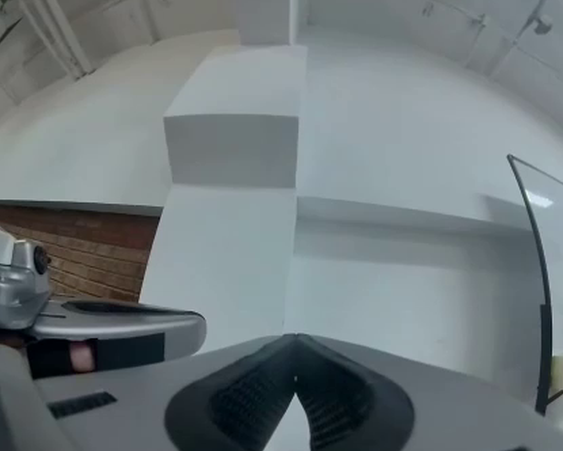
Operator: Using depth, how far is pixel (284, 113) from pixel (171, 227)?
A. 32.1 inches
B. 17.4 inches
C. 9.4 inches
Robot: B.
Operator: Going by depth from the camera, is pixel (240, 94) the nearer one relative to pixel (404, 78)?
A. Yes
B. No
Robot: A.
Operator: More than 50 inches between the camera and pixel (246, 109)?
A. Yes
B. No
Robot: B.
